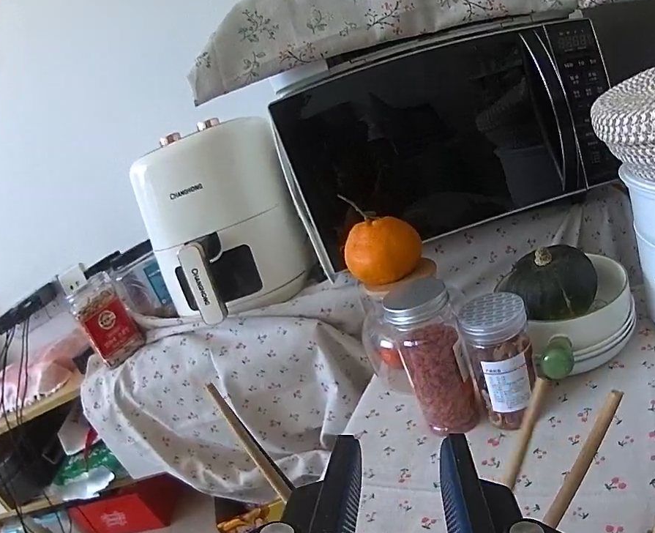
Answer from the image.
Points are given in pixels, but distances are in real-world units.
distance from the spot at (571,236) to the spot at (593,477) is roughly 415 mm
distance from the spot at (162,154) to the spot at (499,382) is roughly 543 mm
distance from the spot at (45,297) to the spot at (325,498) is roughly 1112 mm
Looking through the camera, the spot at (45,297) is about 954 mm away.
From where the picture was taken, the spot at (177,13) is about 804 mm away.
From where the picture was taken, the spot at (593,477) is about 283 mm away.
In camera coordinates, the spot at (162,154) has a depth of 622 mm.
